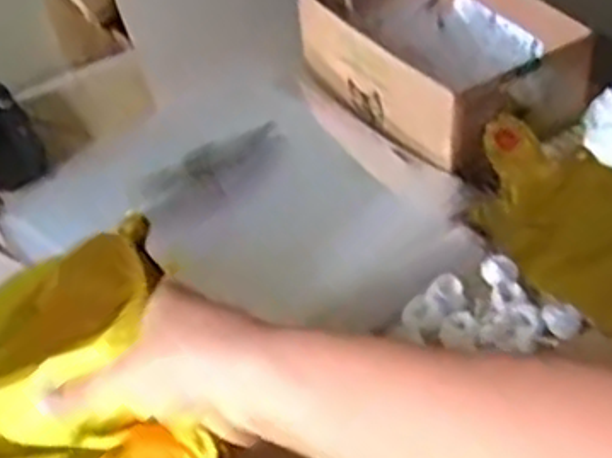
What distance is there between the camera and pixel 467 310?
1.751 feet

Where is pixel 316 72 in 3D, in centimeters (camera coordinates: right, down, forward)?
(0.9, -11.7, 72.9)

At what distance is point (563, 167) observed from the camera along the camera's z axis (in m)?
0.61

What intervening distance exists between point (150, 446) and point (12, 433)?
0.08m

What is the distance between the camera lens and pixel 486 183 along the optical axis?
0.61 meters

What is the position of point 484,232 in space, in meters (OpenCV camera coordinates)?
(0.110, 0.002, 0.590)

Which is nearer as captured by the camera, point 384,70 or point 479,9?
point 384,70

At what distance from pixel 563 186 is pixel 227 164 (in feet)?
0.71

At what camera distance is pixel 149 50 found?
0.71 metres

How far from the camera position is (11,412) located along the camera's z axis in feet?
1.60

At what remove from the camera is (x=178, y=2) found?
680 millimetres

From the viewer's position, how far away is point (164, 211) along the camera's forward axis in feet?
2.06

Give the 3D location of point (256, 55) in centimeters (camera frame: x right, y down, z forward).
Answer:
(-3.4, -12.3, 69.8)

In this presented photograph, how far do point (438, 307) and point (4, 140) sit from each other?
34.1 centimetres

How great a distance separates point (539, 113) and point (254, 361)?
0.36 meters

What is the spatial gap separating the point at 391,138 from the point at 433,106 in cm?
5.2

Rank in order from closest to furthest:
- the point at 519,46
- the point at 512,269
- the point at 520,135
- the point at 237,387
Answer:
the point at 237,387
the point at 512,269
the point at 520,135
the point at 519,46

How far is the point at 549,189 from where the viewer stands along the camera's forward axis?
60.6 cm

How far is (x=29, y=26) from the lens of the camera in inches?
30.11

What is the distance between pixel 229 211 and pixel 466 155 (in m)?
0.16

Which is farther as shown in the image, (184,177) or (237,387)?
(184,177)

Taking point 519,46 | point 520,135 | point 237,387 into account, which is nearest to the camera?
point 237,387
